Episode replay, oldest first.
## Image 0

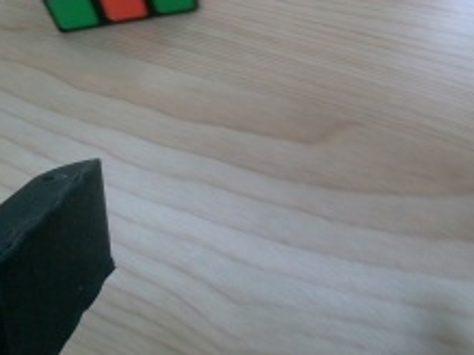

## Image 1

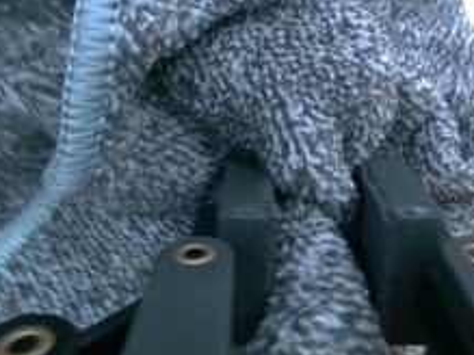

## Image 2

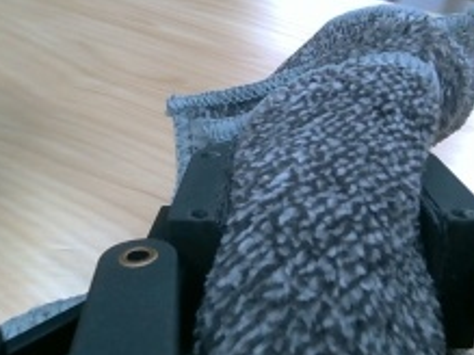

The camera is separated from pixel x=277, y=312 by six centimetres.
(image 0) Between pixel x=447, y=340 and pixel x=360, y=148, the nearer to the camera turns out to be pixel x=447, y=340.
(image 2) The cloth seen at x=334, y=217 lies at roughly seven centimetres from the camera.
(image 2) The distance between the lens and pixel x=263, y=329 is six centimetres.
